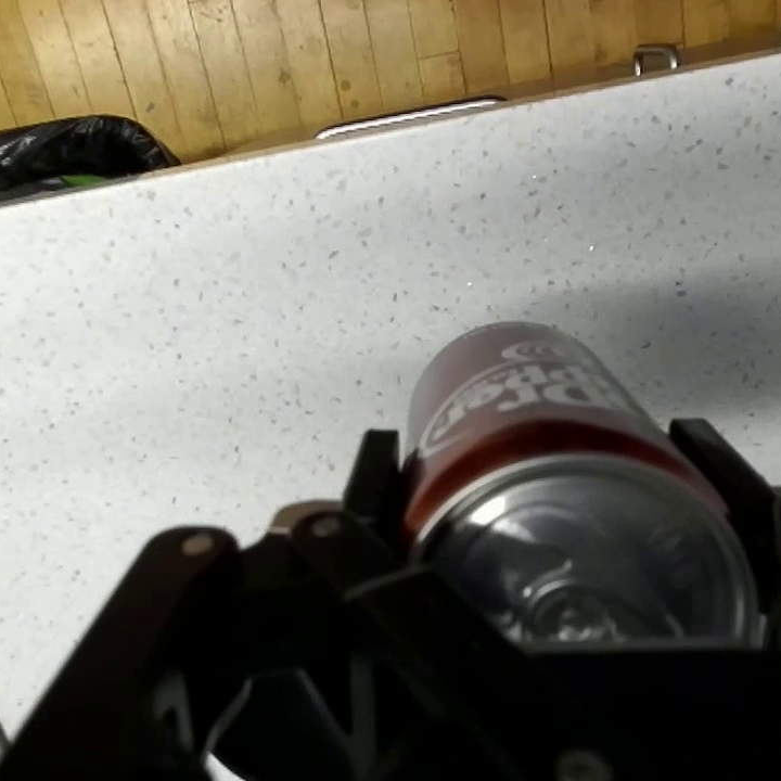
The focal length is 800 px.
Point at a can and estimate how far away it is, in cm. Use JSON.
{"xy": [565, 516], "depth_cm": 11.8}
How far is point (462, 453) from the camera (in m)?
0.12
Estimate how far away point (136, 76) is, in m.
1.07
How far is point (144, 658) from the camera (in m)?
0.09
